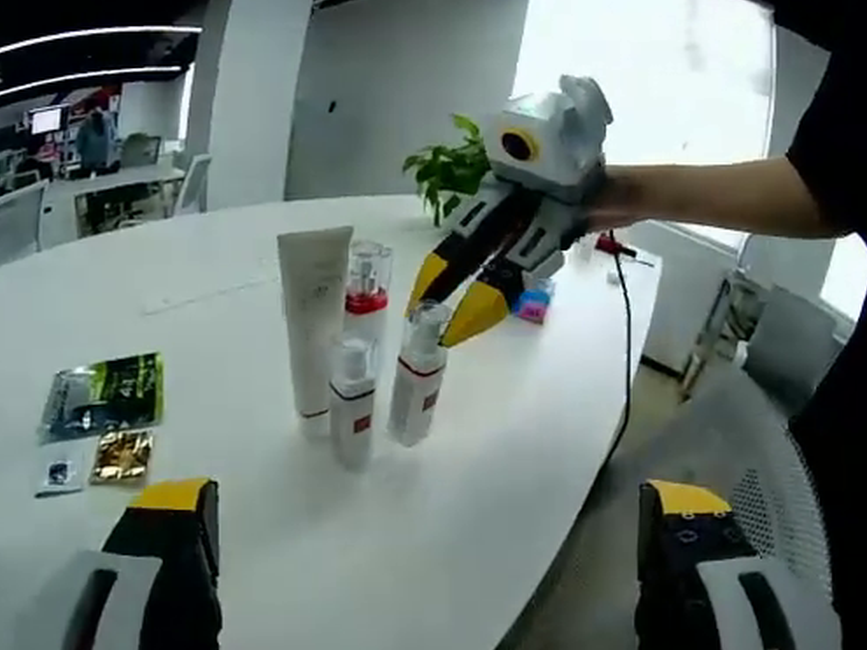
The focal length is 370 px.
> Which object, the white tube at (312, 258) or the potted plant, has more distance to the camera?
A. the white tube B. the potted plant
B. the potted plant
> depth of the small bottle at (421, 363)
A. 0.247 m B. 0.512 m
A. 0.247 m
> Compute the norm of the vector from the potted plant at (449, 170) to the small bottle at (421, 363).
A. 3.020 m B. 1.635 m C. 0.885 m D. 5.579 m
C. 0.885 m
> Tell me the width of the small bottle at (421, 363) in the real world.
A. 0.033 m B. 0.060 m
A. 0.033 m
